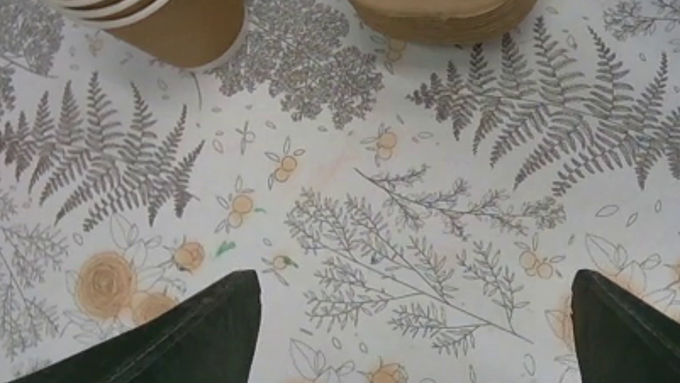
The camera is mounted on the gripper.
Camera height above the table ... 0.361 m.
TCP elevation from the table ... 0.214 m.
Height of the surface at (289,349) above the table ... 0.000 m.
